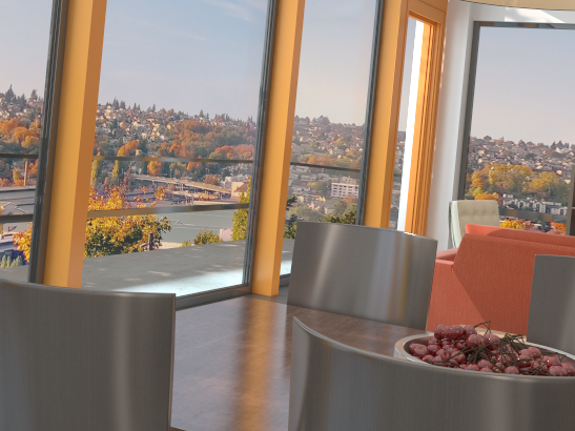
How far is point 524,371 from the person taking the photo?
1940 millimetres

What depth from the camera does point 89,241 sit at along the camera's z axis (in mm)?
5471

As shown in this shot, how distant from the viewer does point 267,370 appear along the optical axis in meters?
2.13

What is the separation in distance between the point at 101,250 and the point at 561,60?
5664 mm

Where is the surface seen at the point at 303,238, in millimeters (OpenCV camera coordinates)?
(51, 71, 2985)

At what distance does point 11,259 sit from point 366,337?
9.56 feet

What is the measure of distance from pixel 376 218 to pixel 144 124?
346cm

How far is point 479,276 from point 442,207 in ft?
16.6

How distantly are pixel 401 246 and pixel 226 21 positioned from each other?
151 inches

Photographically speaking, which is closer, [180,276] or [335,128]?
[180,276]

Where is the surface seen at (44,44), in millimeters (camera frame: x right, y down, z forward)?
(-1282, -903, 4937)

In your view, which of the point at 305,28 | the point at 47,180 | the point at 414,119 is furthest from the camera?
the point at 414,119

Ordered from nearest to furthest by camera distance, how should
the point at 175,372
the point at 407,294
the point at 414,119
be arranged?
1. the point at 175,372
2. the point at 407,294
3. the point at 414,119

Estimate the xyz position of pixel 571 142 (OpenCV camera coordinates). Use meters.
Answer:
(2.87, -0.73, 9.28)

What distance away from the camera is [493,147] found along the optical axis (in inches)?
381

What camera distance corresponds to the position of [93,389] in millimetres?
1568

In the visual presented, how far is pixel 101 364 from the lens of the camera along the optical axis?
1.56m

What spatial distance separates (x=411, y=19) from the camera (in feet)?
29.7

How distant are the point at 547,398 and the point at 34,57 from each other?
417cm

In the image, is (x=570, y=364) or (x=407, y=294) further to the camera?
(x=407, y=294)

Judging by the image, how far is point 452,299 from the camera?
16.0 ft

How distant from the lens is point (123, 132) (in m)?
5.60

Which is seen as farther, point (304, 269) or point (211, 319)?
point (304, 269)
